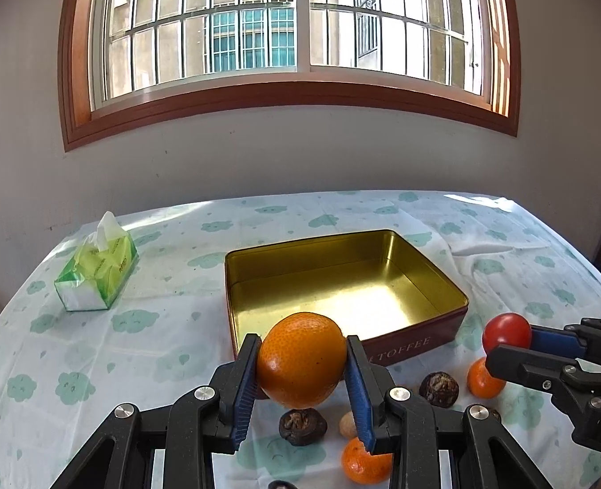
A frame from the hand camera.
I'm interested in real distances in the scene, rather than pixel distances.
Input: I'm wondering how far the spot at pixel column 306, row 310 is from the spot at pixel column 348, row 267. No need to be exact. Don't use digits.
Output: Eleven centimetres.
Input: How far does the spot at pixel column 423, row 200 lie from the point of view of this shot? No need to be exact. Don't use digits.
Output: Sixty-four centimetres.
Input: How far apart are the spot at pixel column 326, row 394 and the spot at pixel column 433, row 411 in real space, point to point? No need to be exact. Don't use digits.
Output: Four centimetres.
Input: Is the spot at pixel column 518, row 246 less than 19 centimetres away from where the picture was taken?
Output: No.
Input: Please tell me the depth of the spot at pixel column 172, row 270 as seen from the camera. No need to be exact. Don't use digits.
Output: Thirty-eight centimetres.
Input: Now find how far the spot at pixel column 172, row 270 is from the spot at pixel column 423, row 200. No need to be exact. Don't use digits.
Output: Fifty-eight centimetres.
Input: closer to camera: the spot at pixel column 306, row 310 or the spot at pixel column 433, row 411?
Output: The spot at pixel column 433, row 411.
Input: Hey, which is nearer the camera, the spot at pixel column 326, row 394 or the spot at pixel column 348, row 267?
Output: The spot at pixel column 326, row 394.
